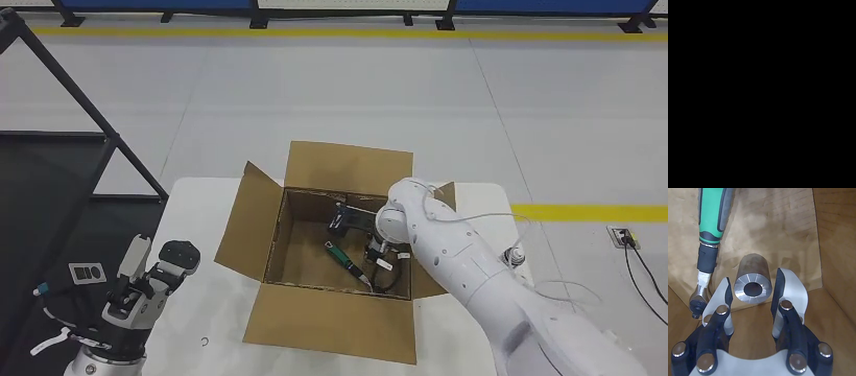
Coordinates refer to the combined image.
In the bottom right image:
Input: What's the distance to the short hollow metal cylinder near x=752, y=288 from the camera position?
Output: approximately 13.0cm
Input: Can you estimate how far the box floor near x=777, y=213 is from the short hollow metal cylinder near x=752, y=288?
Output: approximately 8.6cm
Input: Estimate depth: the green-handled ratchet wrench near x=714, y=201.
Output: approximately 10.2cm
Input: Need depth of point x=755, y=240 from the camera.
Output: approximately 14.7cm
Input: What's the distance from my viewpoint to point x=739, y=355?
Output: approximately 15.2cm
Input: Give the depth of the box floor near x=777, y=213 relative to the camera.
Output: approximately 13.2cm
